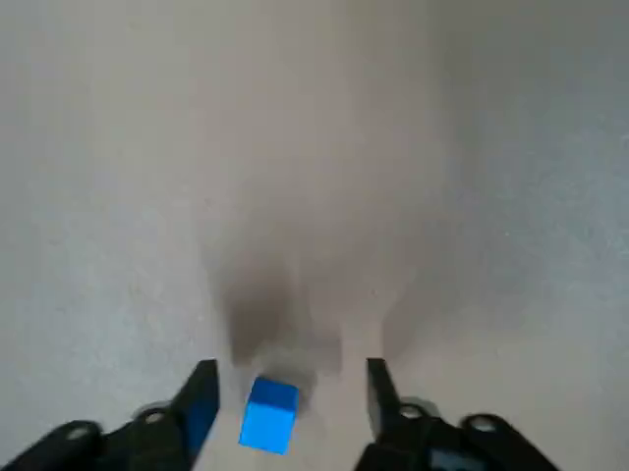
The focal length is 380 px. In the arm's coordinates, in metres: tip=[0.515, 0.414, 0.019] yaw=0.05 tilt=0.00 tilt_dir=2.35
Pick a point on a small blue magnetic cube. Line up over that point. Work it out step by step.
Small blue magnetic cube: pixel (271, 404)
Going straight down, the gripper lands at: (296, 356)
Gap right in the image ~ -0.009 m
Gap up in the image ~ -0.013 m
Image right, in the arm's axes = (cos(yaw), sin(yaw)) = (cos(0.05), sin(0.05)) = (0.999, 0.050)
Image up, in the arm's axes = (-sin(yaw), cos(yaw)) = (-0.050, 0.999)
Move = gap right * image right + gap up * image up = -0.009 * (0.999, 0.050) + (-0.013) * (-0.050, 0.999) = (-0.008, -0.013) m
Goal = tip + move = (0.515, 0.414) + (-0.008, -0.013) = (0.507, 0.401) m
Length of the move = sqrt((-0.008)**2 + (-0.013)**2) = 0.015 m
Already lined up (within 0.02 m)? 0.015 < 0.02, so yes
